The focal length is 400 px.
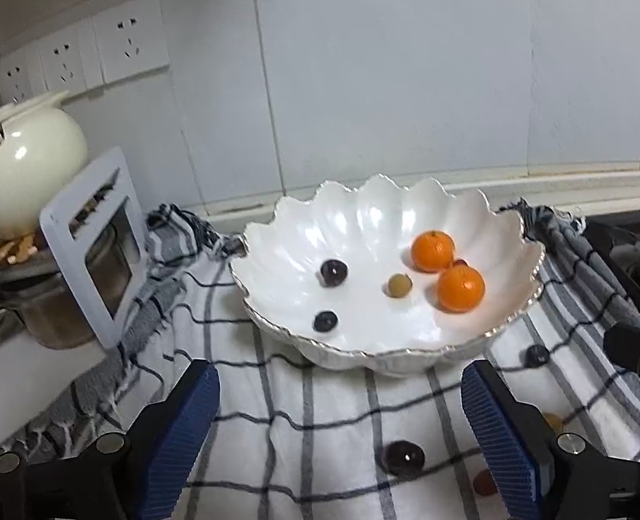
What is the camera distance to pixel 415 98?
43.3 centimetres

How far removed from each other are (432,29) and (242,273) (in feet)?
1.126

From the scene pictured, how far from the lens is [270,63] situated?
0.401 meters

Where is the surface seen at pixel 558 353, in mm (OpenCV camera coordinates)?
(209, 83, 294)

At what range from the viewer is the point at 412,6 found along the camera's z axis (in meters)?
0.370

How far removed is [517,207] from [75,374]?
1.819ft

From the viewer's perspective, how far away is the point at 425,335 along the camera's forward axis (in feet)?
1.091

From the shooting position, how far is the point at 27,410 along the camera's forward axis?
0.990 feet

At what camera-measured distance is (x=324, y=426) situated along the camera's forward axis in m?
0.276

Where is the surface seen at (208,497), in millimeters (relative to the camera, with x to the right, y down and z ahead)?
(-80, 166, 233)

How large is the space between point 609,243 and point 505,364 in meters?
0.191

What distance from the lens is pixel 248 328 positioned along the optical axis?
377 millimetres

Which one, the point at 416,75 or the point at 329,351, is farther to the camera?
the point at 416,75

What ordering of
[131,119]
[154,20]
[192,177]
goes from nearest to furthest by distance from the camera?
[154,20] → [131,119] → [192,177]

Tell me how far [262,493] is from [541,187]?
0.512 meters

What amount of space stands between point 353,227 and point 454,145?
0.172 metres

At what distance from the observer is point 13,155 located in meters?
0.278

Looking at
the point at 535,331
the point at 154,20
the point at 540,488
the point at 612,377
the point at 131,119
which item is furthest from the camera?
the point at 131,119

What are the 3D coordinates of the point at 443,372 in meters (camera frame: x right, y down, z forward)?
(0.101, 0.092, 0.302)

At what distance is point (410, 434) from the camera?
260mm

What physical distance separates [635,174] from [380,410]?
578 millimetres

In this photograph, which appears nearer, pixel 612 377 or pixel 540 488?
pixel 540 488

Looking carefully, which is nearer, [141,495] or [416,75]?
[141,495]
